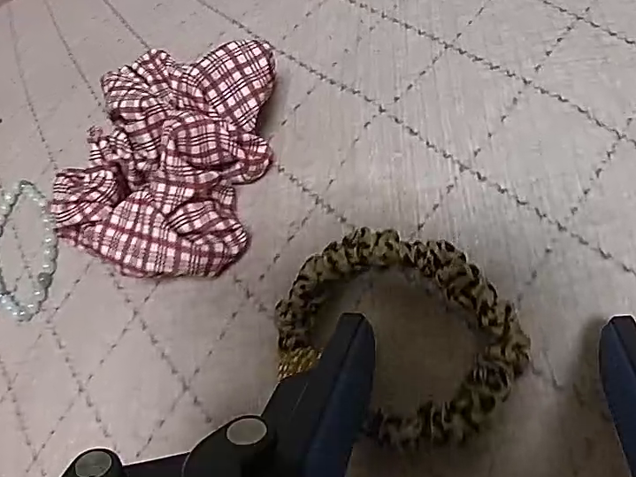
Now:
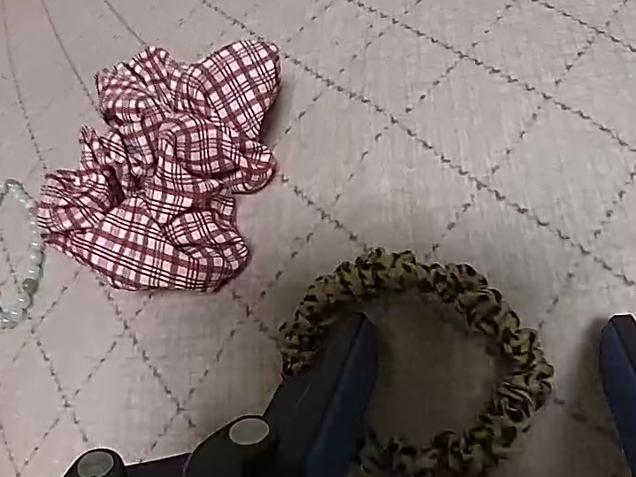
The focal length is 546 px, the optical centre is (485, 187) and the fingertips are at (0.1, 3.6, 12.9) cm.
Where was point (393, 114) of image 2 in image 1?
[381, 104]
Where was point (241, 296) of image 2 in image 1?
[241, 279]
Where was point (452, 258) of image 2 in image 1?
[434, 236]
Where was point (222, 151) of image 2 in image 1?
[221, 144]
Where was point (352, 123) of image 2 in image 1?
[344, 114]
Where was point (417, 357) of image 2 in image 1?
[400, 329]
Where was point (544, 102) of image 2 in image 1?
[524, 87]
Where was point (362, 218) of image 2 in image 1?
[352, 202]
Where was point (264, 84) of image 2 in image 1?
[258, 80]
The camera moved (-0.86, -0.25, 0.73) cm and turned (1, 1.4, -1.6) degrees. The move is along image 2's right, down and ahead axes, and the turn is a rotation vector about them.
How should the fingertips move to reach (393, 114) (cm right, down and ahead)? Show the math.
Same point in image 1: (381, 104)
Lens distortion: small
Without the rotation = (381, 104) rotated by (-1, -1.4, 1.6) degrees = (370, 110)
Parallax in x = 370 - 393 = -23 px
Pixels from centre = 370 - 485 = -115 px
Depth = (focal length * move right - pixels from centre * move ahead) / parallax = (546 * (-0.86) - (-115) * 0.73) / (-23) = (-469.56 - (-83.95)) / (-23) = -385.61 / (-23) = 16.8 cm
Right of the camera = (x - centre x) * depth / focal length = (393 - 485) * 16.8 / 546 = -2.8 cm
Down from the camera = (y - centre y) * depth / focal length = (114 - 187) * 16.8 / 546 = -2.2 cm
Offset = (right, down, depth) - fingertips = (-2.8, -2.2, 16.8) - (0.1, 3.6, 12.9) = (-2.9, -5.8, 3.9) cm
If I closed now, would that point be between the fingertips? no
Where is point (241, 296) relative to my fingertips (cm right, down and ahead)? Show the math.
Same point in image 1: (241, 279)
Lens distortion: large, but it has little effect on this depth
Without the rotation = (241, 279) rotated by (-1, -1.4, 1.6) degrees = (221, 283)
Parallax in x = 221 - 241 = -20 px
Pixels from centre = 221 - 485 = -264 px
Depth = (focal length * move right - pixels from centre * move ahead) / parallax = (546 * (-0.86) - (-264) * 0.73) / (-20) = (-469.56 - (-192.72)) / (-20) = -276.84 / (-20) = 13.8 cm
Right of the camera ~ -6.8 cm
Down from the camera ~ 3.0 cm
Offset = (right, down, depth) - fingertips = (-6.8, 3.0, 13.8) - (0.1, 3.6, 12.9) = (-6.9, -0.6, 0.9) cm
If I closed now, would that point be between the fingertips? no
